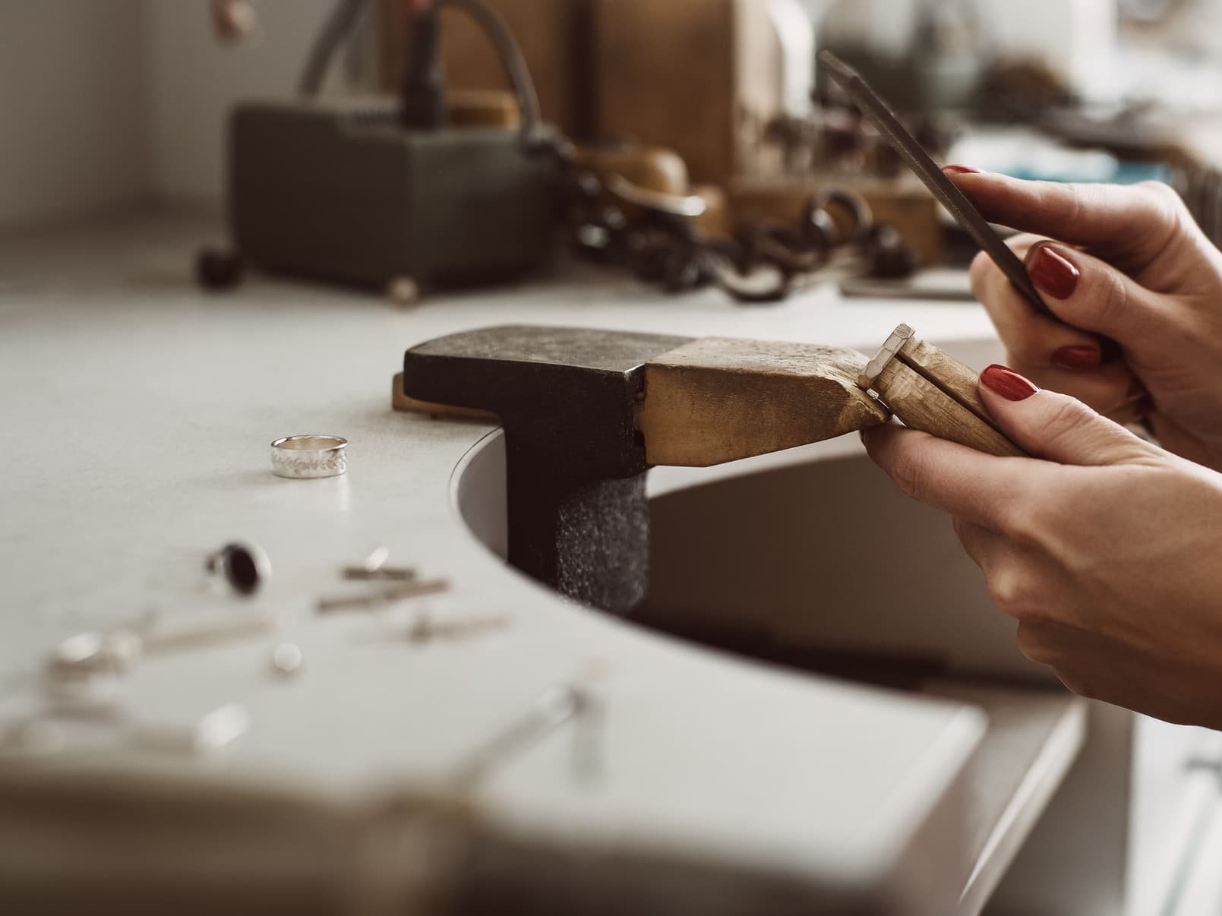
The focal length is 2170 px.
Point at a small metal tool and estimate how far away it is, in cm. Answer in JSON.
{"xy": [934, 178], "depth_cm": 60.7}
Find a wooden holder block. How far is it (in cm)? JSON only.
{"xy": [747, 399], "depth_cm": 59.4}
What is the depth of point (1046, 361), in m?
0.722
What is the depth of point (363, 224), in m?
0.862
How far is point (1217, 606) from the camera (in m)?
0.550
